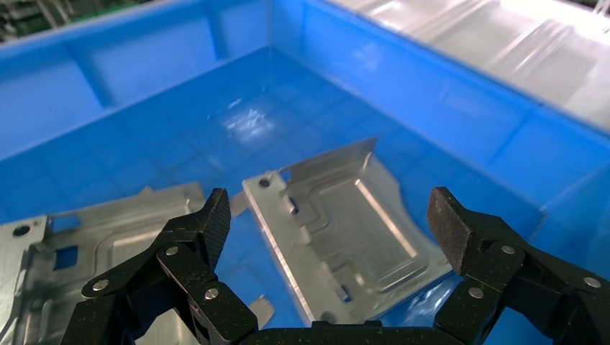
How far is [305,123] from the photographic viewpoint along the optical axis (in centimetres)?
29.9

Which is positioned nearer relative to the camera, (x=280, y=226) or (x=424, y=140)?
(x=280, y=226)

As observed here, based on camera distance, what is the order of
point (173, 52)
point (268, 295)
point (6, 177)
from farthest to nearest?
1. point (173, 52)
2. point (6, 177)
3. point (268, 295)

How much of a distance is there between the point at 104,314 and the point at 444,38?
490 mm

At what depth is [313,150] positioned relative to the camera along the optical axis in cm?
27.9

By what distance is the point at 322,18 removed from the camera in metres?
0.312

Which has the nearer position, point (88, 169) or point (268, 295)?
point (268, 295)

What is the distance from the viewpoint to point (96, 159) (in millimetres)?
261

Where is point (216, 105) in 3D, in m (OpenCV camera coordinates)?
(-0.088, -0.071, 0.311)

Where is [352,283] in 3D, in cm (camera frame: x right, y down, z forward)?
(3.0, 6.9, 20.0)

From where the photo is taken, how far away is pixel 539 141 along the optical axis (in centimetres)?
22.5

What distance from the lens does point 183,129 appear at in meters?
0.288

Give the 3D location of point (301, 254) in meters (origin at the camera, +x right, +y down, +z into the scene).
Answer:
(-0.003, 0.049, 0.194)

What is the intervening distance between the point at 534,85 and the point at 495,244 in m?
0.341

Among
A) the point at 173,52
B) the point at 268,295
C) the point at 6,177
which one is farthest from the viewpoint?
the point at 173,52

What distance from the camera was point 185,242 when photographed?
0.373ft

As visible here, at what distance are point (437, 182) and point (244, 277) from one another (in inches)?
6.78

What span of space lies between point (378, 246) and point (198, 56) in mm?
264

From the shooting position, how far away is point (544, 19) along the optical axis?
452mm

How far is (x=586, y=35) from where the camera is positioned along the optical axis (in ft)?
1.360

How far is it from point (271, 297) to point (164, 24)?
0.852 ft
